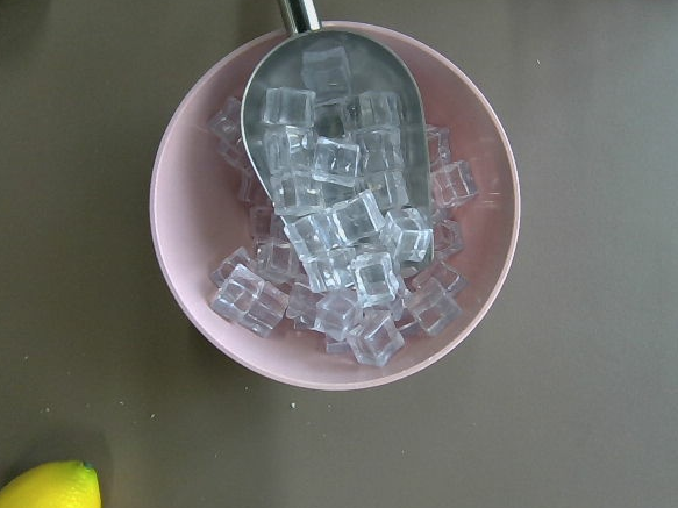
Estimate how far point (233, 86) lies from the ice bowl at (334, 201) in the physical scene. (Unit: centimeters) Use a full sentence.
The distance of the ice bowl at (334, 201) from point (233, 86) is about 8.9 cm.
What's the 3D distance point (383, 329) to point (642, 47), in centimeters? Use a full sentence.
The 3D distance between point (383, 329) and point (642, 47) comes to 29.4 cm.
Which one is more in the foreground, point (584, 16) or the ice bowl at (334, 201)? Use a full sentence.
When point (584, 16) and the ice bowl at (334, 201) are compared by distance to the camera, the closer is the ice bowl at (334, 201).
